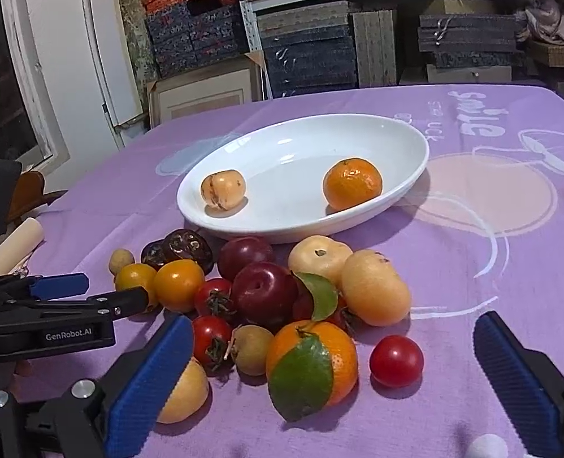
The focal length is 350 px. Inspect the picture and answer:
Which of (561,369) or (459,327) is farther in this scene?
(459,327)

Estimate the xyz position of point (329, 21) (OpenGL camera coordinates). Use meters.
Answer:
(0.166, 0.845, -1.222)

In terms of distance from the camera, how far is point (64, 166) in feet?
4.242

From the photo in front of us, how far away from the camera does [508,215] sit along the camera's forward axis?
0.795ft

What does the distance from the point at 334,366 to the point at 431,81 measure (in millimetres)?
1329

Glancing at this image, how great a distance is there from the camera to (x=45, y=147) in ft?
4.158

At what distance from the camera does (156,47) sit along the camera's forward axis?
157.6 cm

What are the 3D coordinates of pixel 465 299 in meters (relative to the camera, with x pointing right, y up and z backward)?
(0.113, -0.045, -0.191)

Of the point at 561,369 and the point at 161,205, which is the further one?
the point at 161,205

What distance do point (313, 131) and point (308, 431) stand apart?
36.2cm

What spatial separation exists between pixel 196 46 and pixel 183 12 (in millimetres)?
199

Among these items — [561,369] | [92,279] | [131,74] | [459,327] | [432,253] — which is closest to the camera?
[561,369]

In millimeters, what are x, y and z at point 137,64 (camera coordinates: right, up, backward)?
(-776, 833, -1543)

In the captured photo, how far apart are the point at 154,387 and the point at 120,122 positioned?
1731 mm

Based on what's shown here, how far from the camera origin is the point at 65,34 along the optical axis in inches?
45.13

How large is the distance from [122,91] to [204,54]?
0.448m

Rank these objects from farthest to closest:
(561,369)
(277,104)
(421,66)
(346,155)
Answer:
1. (421,66)
2. (277,104)
3. (346,155)
4. (561,369)

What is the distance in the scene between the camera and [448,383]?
0.494ft

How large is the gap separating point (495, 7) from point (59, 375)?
167.8 centimetres

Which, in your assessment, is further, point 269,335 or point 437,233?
point 437,233

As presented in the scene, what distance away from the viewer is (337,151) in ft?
1.331

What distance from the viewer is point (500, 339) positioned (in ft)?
0.268

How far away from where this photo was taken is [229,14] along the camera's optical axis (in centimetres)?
136.9
